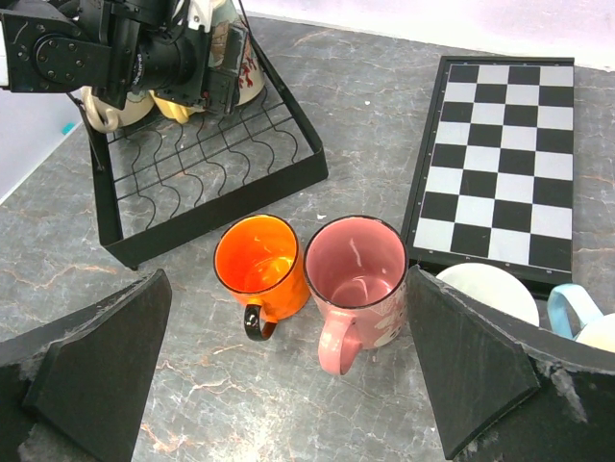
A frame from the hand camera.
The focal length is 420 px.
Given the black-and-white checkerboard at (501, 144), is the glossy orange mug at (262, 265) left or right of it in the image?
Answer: Left.
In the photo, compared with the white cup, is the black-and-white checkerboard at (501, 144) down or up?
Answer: Up.
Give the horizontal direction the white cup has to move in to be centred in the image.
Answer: Left.
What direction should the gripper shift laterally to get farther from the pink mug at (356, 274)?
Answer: Left.
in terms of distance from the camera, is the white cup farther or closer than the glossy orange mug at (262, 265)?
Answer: Closer.
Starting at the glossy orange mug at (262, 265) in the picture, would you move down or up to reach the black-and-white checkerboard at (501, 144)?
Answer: Up.
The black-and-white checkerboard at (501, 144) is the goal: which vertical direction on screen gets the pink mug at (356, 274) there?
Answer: Up.
